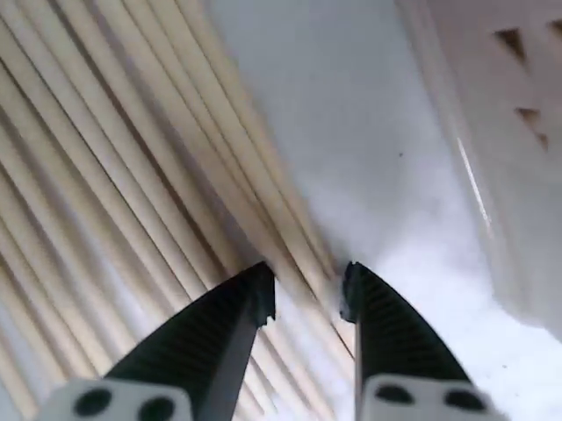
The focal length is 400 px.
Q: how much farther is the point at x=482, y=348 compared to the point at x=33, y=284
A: Approximately 2.9 cm.
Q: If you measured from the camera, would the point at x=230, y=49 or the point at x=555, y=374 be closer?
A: The point at x=230, y=49.
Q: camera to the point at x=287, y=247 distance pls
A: Approximately 14.5 cm.
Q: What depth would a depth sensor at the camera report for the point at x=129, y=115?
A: Approximately 12.6 cm.
